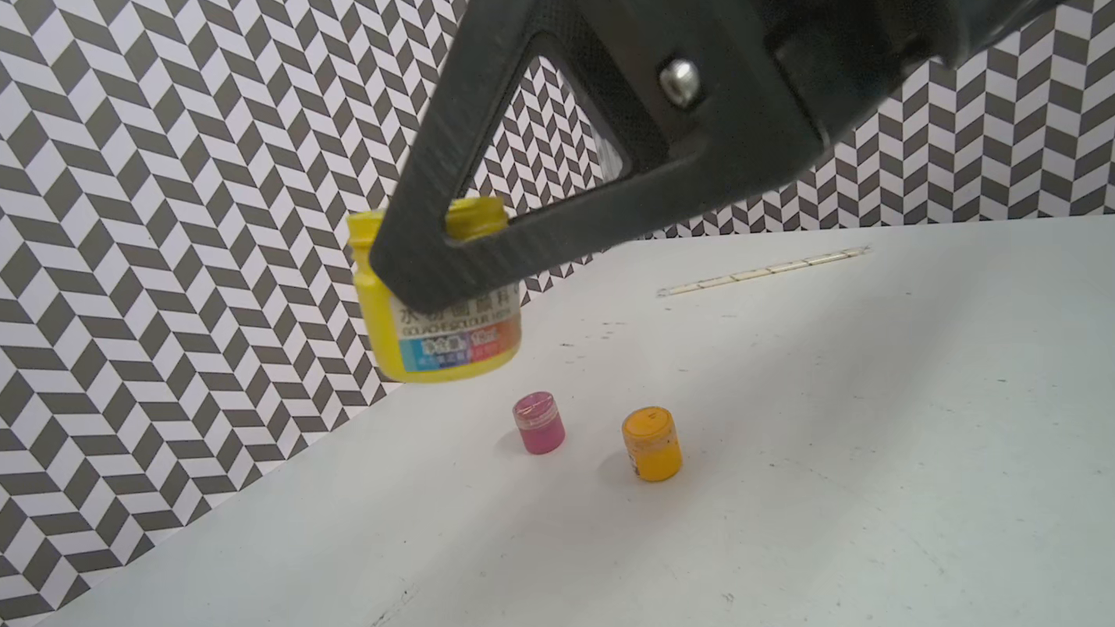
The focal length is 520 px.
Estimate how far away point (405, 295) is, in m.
0.103
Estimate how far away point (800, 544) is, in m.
0.261
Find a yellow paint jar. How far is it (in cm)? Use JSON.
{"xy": [436, 331], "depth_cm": 10.7}
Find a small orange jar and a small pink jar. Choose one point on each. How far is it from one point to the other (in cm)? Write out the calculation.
Small orange jar: at (655, 444), depth: about 32.4 cm
Small pink jar: at (537, 421), depth: about 39.4 cm
Difference across the image: about 7.5 cm
Depth difference = 39.4 - 32.4 = 7.0 cm
Total distance = sqrt(difference across the image^2 + depth difference^2) = sqrt(7.5^2 + 7.0^2) = 10.3 cm
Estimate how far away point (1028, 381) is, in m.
0.311
